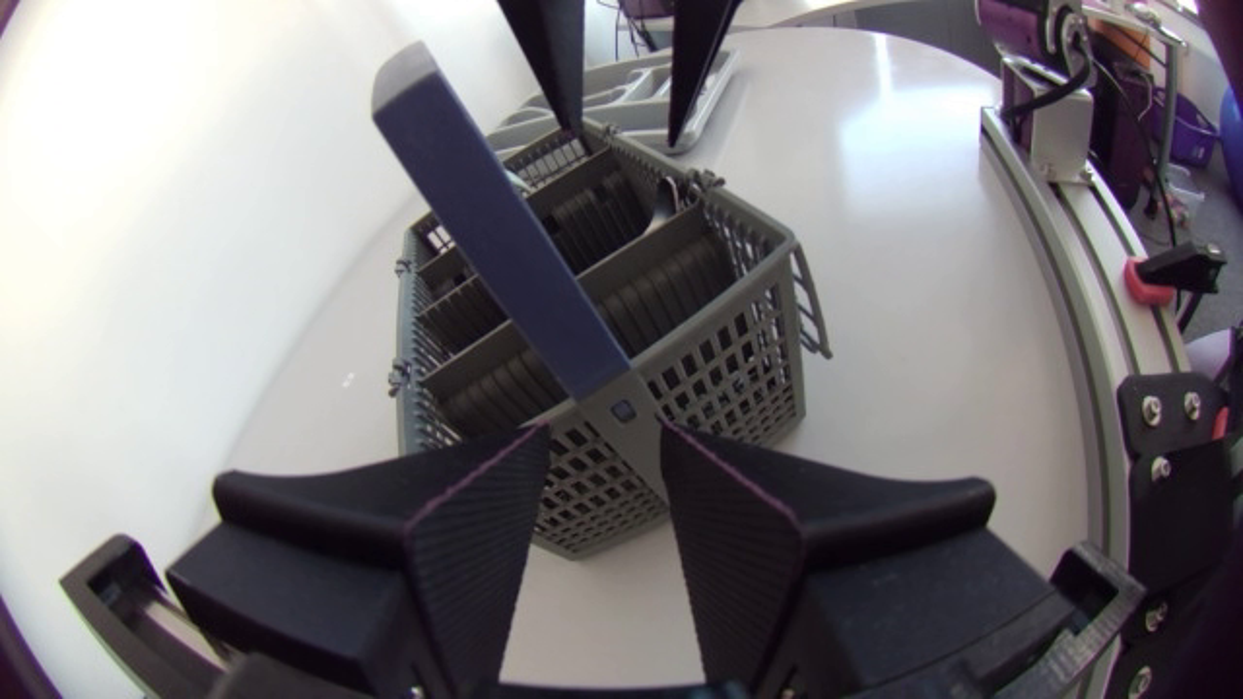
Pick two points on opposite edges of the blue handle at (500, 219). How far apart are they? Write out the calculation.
Physical size ≈ 1.5 cm
Opposite edges: (459, 246), (526, 203)
Apparent size = sqrt((526 - 459)^2 + (246 - 203)^2) = 80 px
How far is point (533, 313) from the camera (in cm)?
9.4
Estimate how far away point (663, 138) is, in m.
0.415
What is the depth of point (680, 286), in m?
0.182
